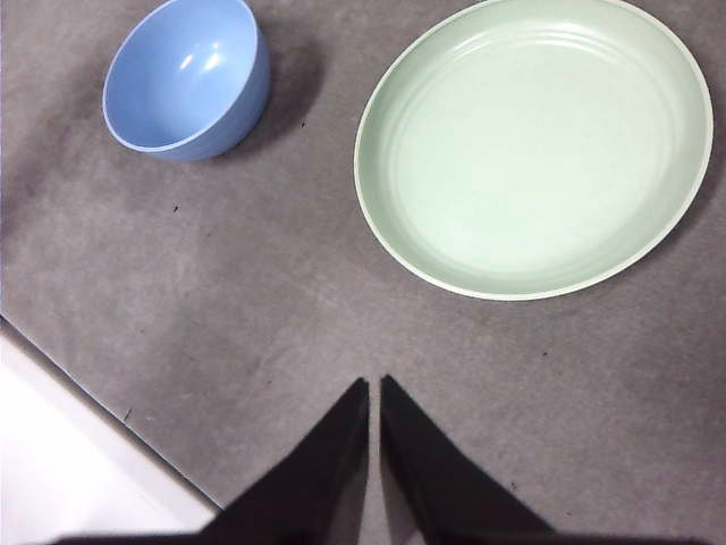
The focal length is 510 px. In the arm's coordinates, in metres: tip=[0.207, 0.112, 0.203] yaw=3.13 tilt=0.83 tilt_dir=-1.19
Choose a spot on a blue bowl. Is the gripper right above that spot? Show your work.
Blue bowl: at (187, 80)
Where the gripper would land: (497, 440)
Error right in the image ≈ -0.227 m
Error up in the image ≈ 0.287 m
Image right, in the arm's axes = (cos(yaw), sin(yaw)) = (cos(3.13), sin(3.13)) = (-1.000, 0.012)
Image up, in the arm's axes = (-sin(yaw), cos(yaw)) = (-0.012, -1.000)
Move = error right · image right + error up · image up = -0.227 · (-1.000, 0.012) + 0.287 · (-0.012, -1.000) = (0.224, -0.290) m
Target = tip + move = (0.207, 0.112) + (0.224, -0.290) = (0.431, -0.178) m
Distance to move = √(0.224² + (-0.290)²) = 0.366 m
Lined up (within 0.02 m)? 0.366 ≥ 0.02, so no
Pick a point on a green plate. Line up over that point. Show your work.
Green plate: at (533, 144)
Where the gripper would land: (497, 440)
Error right in the image ≈ 0.037 m
Error up in the image ≈ 0.174 m
Image right, in the arm's axes = (cos(yaw), sin(yaw)) = (cos(3.13), sin(3.13)) = (-1.000, 0.012)
Image up, in the arm's axes = (-sin(yaw), cos(yaw)) = (-0.012, -1.000)
Move = error right · image right + error up · image up = 0.037 · (-1.000, 0.012) + 0.174 · (-0.012, -1.000) = (-0.039, -0.174) m
Target = tip + move = (0.207, 0.112) + (-0.039, -0.174) = (0.168, -0.062) m
Distance to move = √((-0.039)² + (-0.174)²) = 0.178 m
Already lined up (within 0.02 m)? 0.178 ≥ 0.02, so no
